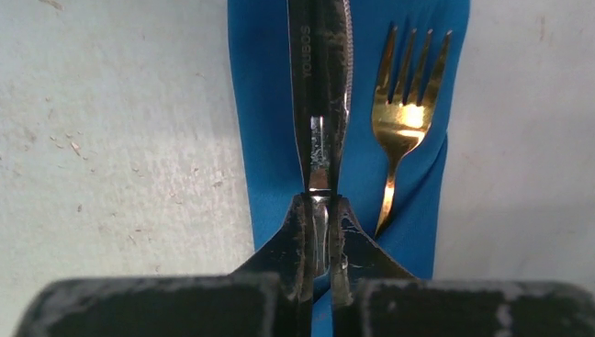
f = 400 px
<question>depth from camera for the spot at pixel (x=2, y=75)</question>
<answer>153 mm</answer>
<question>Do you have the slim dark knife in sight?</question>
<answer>Yes</answer>
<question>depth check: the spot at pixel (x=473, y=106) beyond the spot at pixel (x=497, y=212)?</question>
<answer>No</answer>
